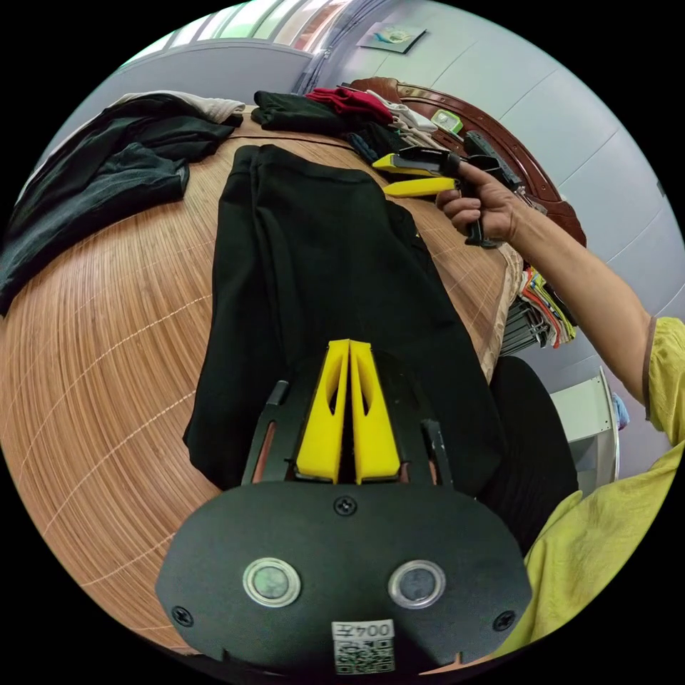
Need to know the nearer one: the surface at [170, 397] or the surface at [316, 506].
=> the surface at [316, 506]
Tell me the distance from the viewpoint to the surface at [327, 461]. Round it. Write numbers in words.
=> six centimetres
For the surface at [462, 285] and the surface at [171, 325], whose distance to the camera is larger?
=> the surface at [462, 285]
